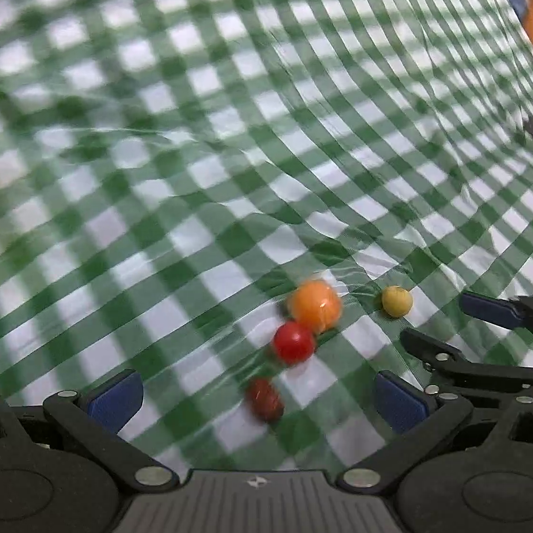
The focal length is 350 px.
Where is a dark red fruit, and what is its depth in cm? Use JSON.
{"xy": [265, 399], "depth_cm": 22.7}
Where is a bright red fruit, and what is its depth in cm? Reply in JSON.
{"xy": [294, 342], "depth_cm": 24.2}
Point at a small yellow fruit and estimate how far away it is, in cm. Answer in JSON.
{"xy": [396, 301], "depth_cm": 26.7}
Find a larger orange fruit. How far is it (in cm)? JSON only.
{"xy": [315, 305], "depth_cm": 25.2}
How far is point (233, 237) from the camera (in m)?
0.316
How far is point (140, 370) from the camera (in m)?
0.252
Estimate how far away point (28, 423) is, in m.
0.076
